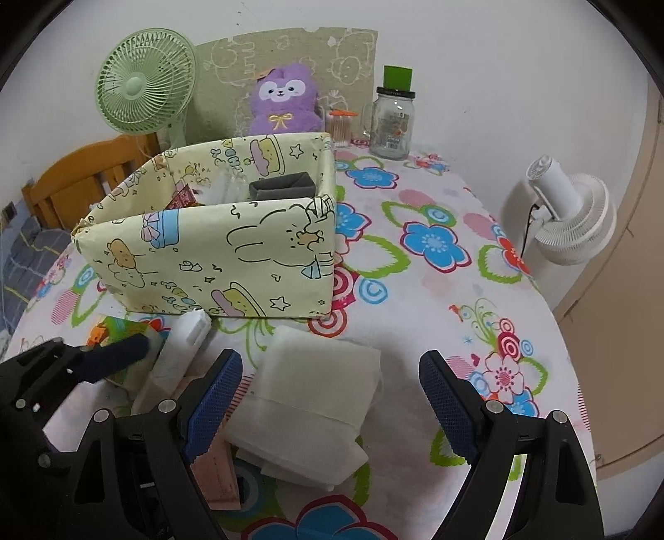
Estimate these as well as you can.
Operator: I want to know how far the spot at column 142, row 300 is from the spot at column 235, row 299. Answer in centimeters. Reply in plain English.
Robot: It comes to 8.6 cm.
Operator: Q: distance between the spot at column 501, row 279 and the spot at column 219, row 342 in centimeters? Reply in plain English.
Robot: About 27.1 cm.
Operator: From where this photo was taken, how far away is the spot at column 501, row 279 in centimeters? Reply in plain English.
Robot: Roughly 22.5 cm.
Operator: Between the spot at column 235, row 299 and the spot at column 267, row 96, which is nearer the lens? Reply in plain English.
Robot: The spot at column 235, row 299 is in front.
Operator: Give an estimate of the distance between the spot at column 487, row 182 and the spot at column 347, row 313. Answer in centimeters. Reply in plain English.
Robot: ~64.7 cm
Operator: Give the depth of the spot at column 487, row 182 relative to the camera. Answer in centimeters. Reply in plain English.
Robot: Roughly 57.4 cm.
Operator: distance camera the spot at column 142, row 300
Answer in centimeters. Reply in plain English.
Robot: That's 16.3 cm.
